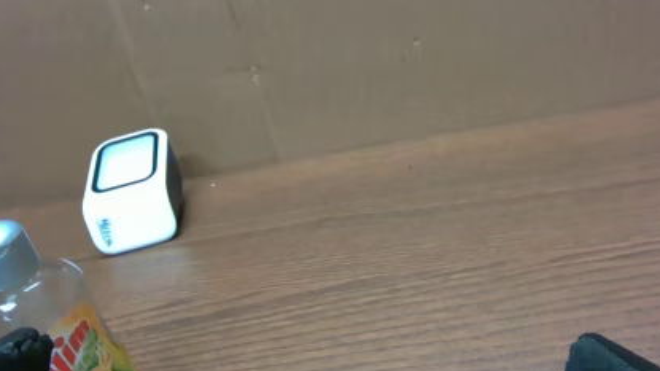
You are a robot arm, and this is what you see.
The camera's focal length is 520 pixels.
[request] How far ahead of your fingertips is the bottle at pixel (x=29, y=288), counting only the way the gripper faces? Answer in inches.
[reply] 5.3in
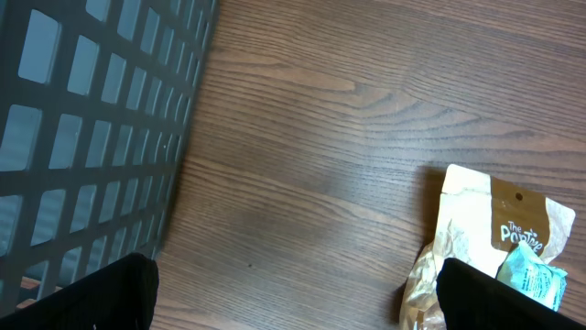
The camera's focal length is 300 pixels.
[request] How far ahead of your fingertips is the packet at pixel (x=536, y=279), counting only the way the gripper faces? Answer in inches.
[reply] 4.0in
